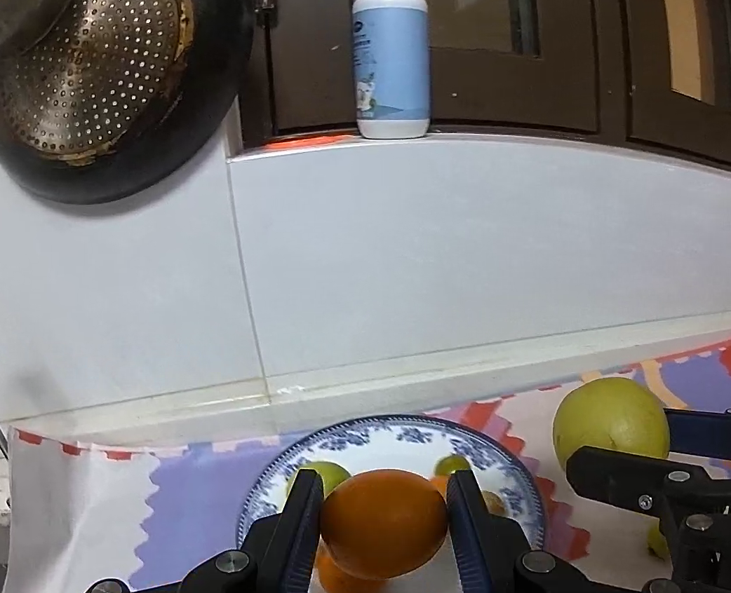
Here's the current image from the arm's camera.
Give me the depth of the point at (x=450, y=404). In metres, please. 0.385 metres
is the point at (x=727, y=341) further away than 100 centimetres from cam no
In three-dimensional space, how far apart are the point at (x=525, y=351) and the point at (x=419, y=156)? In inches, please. 8.3 inches
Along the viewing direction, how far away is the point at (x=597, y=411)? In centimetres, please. 14.2 centimetres
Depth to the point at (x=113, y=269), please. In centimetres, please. 30.6 centimetres
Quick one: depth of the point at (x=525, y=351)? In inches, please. 15.6 inches
